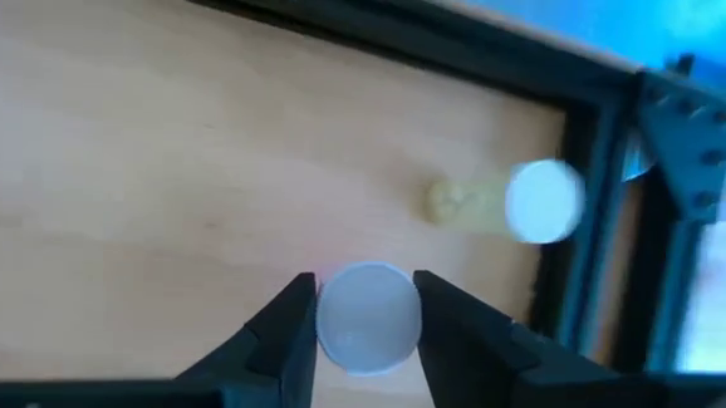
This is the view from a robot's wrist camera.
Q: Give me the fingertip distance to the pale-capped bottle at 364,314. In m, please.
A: 0.015
